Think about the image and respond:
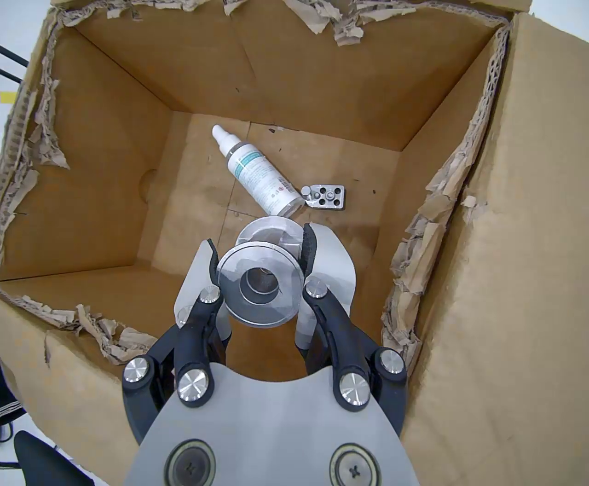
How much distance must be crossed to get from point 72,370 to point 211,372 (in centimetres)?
13.3

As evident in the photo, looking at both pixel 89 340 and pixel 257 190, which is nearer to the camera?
pixel 89 340

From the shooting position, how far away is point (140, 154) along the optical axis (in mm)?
254

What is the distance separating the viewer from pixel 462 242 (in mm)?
93

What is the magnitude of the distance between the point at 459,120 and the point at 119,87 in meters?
0.288

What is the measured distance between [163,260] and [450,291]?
30.4 cm

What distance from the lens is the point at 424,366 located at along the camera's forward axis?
9.4 cm

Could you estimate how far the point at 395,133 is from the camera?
0.204m

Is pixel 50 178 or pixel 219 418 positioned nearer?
pixel 219 418

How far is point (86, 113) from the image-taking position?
187mm

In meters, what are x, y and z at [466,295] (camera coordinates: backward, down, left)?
(-0.092, 0.025, -0.077)

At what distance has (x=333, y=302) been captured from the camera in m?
0.082

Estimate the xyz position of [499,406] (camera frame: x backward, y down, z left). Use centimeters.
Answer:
(-8.8, 7.4, -9.3)

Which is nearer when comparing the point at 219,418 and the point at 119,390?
the point at 219,418

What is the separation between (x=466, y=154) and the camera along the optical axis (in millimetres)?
93

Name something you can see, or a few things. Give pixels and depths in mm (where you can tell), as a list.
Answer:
- metal spool (259,287)
- box (322,91): 175 mm
- bottle (256,178): 232 mm

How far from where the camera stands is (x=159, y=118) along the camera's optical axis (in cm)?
26.3

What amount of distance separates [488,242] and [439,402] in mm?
73
